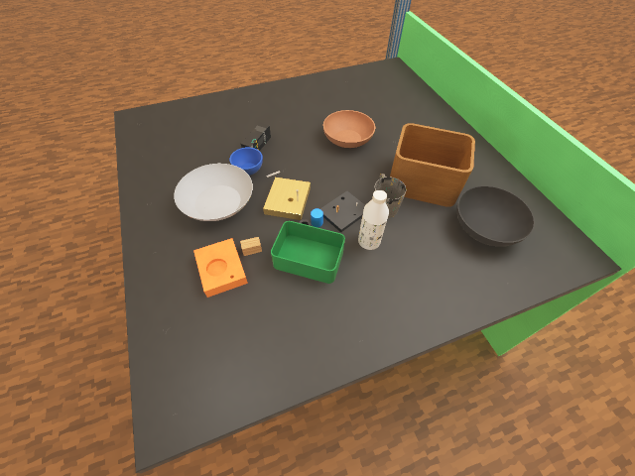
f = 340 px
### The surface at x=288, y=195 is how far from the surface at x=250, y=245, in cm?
19cm

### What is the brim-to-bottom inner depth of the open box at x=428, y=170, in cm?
13cm

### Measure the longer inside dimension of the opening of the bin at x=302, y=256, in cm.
15cm

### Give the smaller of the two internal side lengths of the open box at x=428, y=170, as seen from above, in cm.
15cm

